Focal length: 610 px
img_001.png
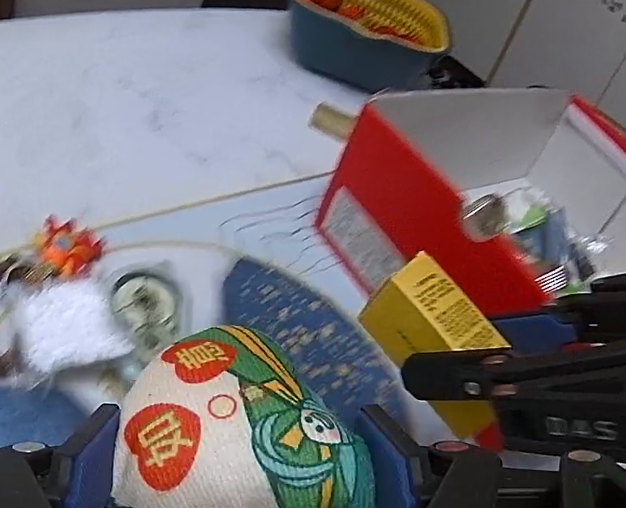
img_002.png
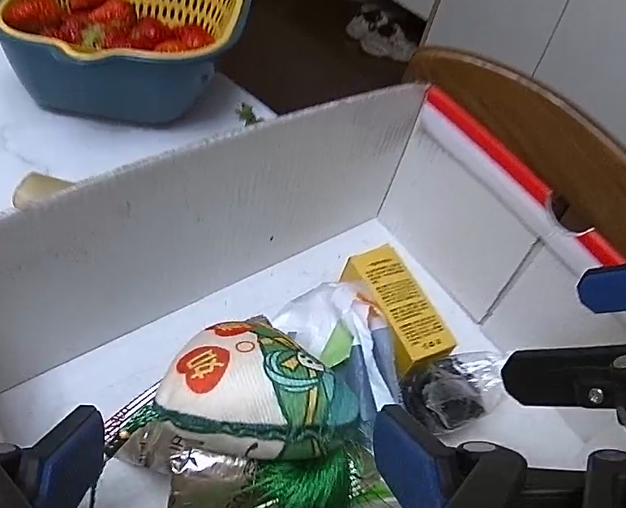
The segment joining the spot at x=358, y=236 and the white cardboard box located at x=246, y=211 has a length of 10.9cm.
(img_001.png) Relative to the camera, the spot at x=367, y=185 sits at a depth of 38.8cm.
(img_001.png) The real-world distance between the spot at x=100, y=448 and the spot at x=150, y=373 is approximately 3.0cm.
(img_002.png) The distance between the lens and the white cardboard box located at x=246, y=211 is 30.8cm.
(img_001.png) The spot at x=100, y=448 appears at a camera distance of 12.1cm.
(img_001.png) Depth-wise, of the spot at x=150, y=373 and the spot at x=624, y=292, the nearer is the spot at x=150, y=373.
